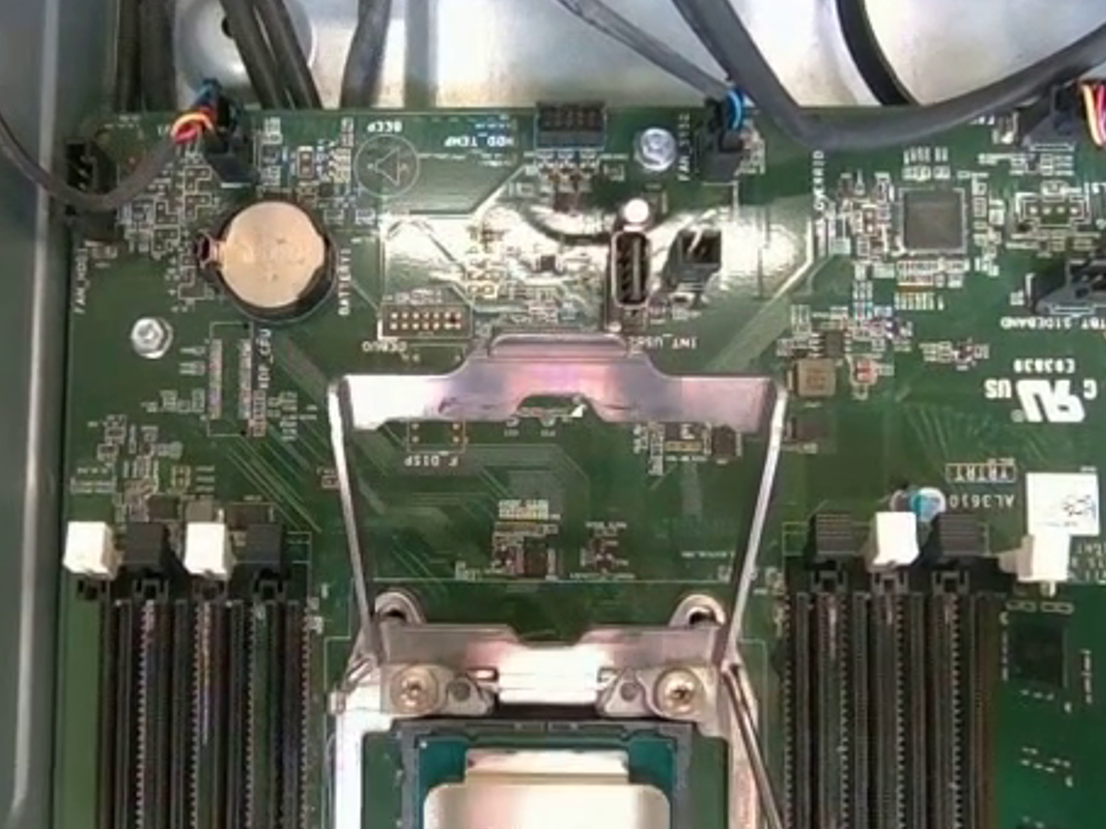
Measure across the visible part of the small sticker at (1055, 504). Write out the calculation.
Actual size ≈ 1.3 cm
Opposite edges: (1026, 504), (1097, 504)
Size in the image = 1097 - 1026 = 71 px
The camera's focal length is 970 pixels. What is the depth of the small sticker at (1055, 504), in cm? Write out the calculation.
Depth = focal length * actual size / size in the image = 970 * 1.3 / 71 = 17.8 cm
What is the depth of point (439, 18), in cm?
19.9
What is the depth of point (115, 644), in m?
0.175
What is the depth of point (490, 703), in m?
0.170
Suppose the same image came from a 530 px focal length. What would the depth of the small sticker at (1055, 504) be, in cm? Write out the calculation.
Depth = focal length * actual size / size in the image = 530 * 1.3 / 71 = 9.7 cm
